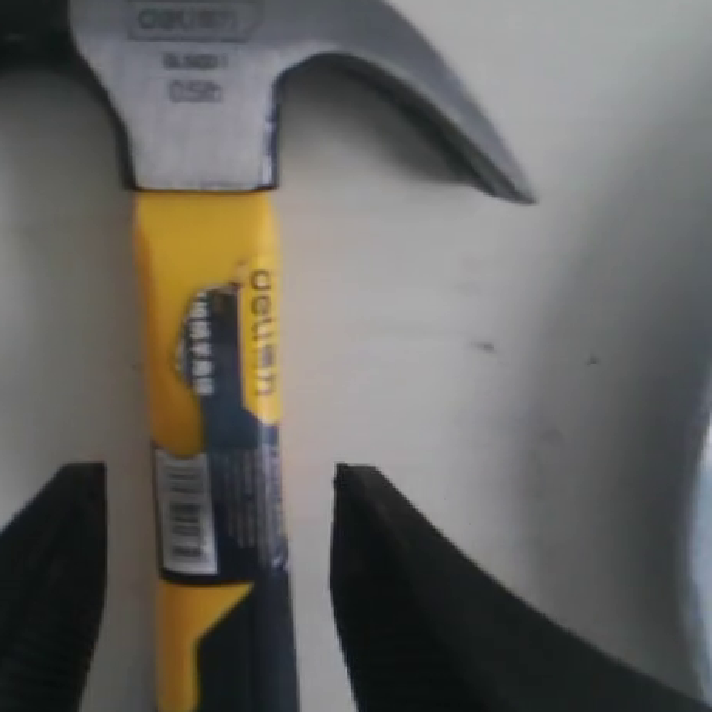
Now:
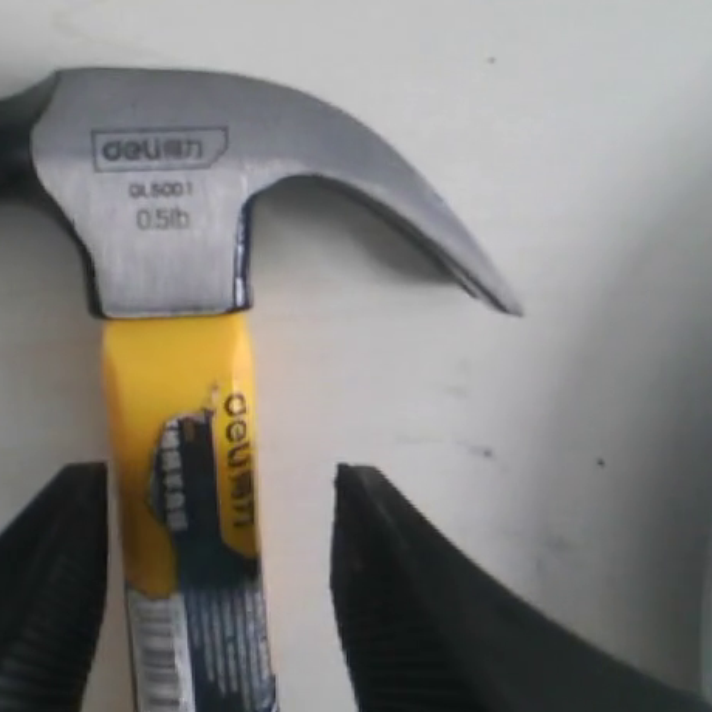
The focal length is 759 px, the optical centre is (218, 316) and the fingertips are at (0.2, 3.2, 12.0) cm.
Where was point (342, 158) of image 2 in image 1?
[370, 38]
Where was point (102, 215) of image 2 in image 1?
[136, 85]
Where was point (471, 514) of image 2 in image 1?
[470, 404]
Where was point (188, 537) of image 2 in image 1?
[213, 402]
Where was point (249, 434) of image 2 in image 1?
[273, 309]
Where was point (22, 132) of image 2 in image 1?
out of view
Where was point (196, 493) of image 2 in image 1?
[222, 361]
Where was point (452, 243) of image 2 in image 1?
[471, 127]
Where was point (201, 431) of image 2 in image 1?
[229, 303]
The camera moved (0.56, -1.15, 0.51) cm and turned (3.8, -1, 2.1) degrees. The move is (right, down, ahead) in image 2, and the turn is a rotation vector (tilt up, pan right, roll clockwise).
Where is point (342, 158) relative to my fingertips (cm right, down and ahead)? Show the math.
Match in image 1: (370, 38)
Lens distortion: small
Corrected for the turn = (370, 38) rotated by (-3.8, 1, -2.1) degrees = (371, 87)
Disparity in y = 87 − 158 = -71 px
Pixels from centre = 87 − 316 = -229 px
Depth = (focal length × move down − pixels from centre × move ahead) ÷ disparity = (759 × (-1.15) − (-229) × 0.51) ÷ (-71) = (-872.85 − (-116.79)) ÷ (-71) = -756.06 ÷ (-71) = 10.6 cm
Right of the camera = (x − centre x) × depth ÷ focal length = (342 − 218) × 10.6 ÷ 759 = 1.7 cm
Down from the camera = (y − centre y) × depth ÷ focal length = (158 − 316) × 10.6 ÷ 759 = -2.2 cm
Offset = (right, down, depth) − fingertips = (1.7, -2.2, 10.6) − (0.2, 3.2, 12.0) = (1.5, -5.4, -1.4) cm
Between the fingers? no
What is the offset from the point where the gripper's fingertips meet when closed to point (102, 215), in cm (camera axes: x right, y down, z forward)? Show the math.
Match in image 1: (136, 85)
Lens distortion: small
Corrected for the turn = (136, 85) rotated by (-3.8, 1, -2.1) degrees = (143, 142)
Disparity in y = 142 − 215 = -73 px
Pixels from centre = 142 − 316 = -174 px
Depth = (focal length × move down − pixels from centre × move ahead) ÷ disparity = (759 × (-1.15) − (-174) × 0.51) ÷ (-73) = (-872.85 − (-88.74)) ÷ (-73) = -784.11 ÷ (-73) = 10.7 cm
Right of the camera = (x − centre x) × depth ÷ focal length = (102 − 218) × 10.7 ÷ 759 = -1.6 cm
Down from the camera = (y − centre y) × depth ÷ focal length = (215 − 316) × 10.7 ÷ 759 = -1.4 cm
Offset = (right, down, depth) − fingertips = (-1.6, -1.4, 10.7) − (0.2, 3.2, 12.0) = (-1.8, -4.6, -1.3) cm
Between the fingers? no
